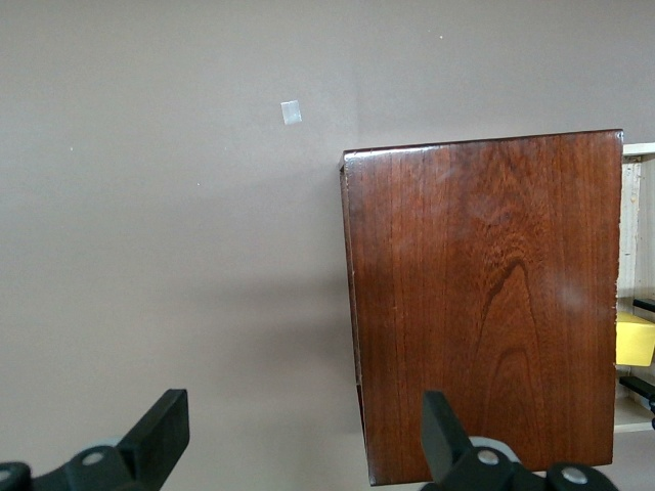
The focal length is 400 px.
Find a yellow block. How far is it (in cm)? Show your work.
Pixel: (636, 332)
Opposite edges: (635, 316), (635, 364)
Apparent span = 364 − 316 = 48 px
Actual span ≈ 5.2 cm
Depth = focal length × actual span ÷ apparent span = 400 × 5.2 ÷ 48 = 43.3 cm
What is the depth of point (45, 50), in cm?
53.3
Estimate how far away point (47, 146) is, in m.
0.553
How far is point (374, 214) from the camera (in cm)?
36.7
